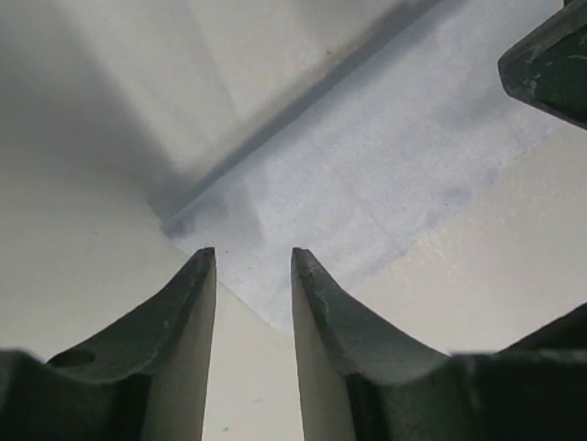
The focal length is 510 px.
- depth from camera for the surface at x=64, y=278
- Around 16 cm.
- What's the camera's distance to the surface at x=227, y=297?
- 18 cm or so.
- Tell me the distance between the surface at x=64, y=278 and the surface at x=47, y=251.
- Looks like 1 cm.
- Could you estimate how far the surface at x=286, y=37 is from the camera?
- The surface at x=286, y=37 sits about 14 cm away.
- Can you tell how far the surface at x=18, y=42 is from the camera?
- Roughly 12 cm.
- Could you check if the surface at x=47, y=251 is closer to the camera than 6.1 cm?
- Nope.
- What depth does the camera see the surface at x=281, y=37 at?
- I'd say 14 cm.
- Checking: how far is the surface at x=438, y=125 from my camera right now?
- About 17 cm from the camera.
